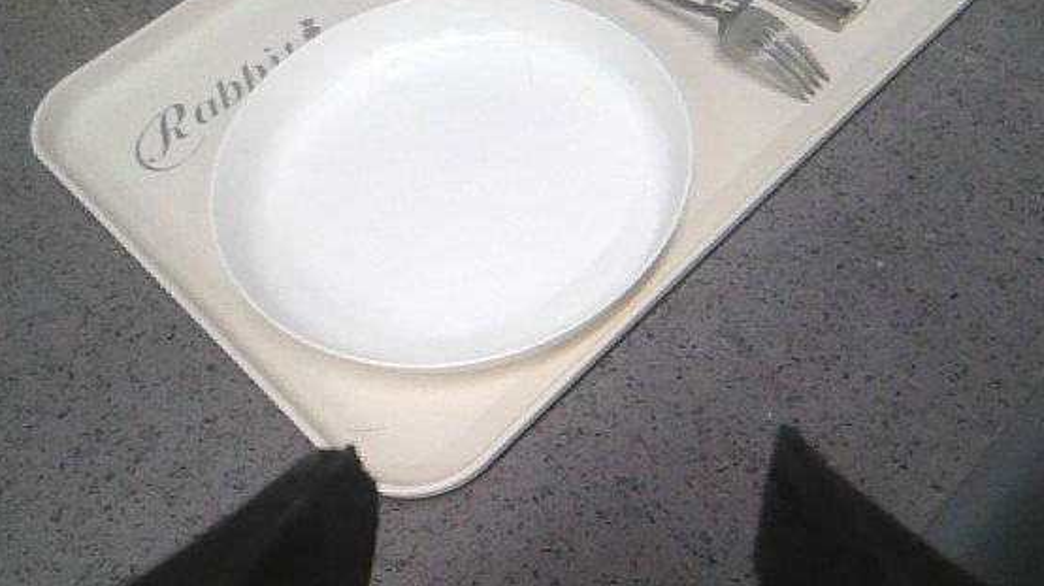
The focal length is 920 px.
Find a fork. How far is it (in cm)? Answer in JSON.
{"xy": [756, 36], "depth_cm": 37.7}
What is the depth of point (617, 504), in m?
0.30
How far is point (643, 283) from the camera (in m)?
0.33
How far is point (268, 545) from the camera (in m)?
0.09
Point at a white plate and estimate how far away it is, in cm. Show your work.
Position in the image: (458, 176)
Edges: (213, 179), (688, 179)
Span in pixels = 688 - 213 = 475 px
Real span ~ 18.1 cm
Distance = focal length * real span / span in pixels = 920 * 18.1 / 475 = 35.1 cm
